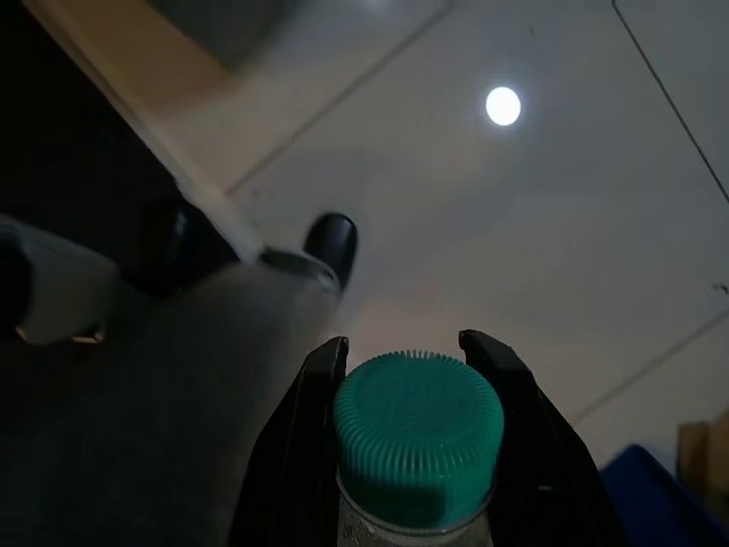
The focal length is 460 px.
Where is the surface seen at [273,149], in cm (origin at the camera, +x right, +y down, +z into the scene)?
(-11.9, -15.5, 60.5)

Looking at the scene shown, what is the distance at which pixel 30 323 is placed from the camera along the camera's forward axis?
366 millimetres

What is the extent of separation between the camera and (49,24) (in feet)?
1.926

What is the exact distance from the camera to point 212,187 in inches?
24.04

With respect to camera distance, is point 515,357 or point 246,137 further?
point 246,137

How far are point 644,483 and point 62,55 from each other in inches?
38.23

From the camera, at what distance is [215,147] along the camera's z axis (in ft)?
1.983

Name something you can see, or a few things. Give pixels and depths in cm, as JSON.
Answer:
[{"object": "green ribbed cap", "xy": [418, 440], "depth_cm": 6.8}]

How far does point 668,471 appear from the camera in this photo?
2.145ft

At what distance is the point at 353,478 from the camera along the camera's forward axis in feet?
0.230

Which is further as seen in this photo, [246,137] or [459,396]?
[246,137]

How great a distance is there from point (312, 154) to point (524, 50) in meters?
0.299

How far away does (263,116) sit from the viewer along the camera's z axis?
0.599 metres

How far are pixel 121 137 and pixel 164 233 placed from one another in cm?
13.5

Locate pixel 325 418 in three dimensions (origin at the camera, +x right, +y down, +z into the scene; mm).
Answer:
(-7, 25, 77)

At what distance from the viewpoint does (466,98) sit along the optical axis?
0.589 meters

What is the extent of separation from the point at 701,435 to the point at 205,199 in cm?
75.7
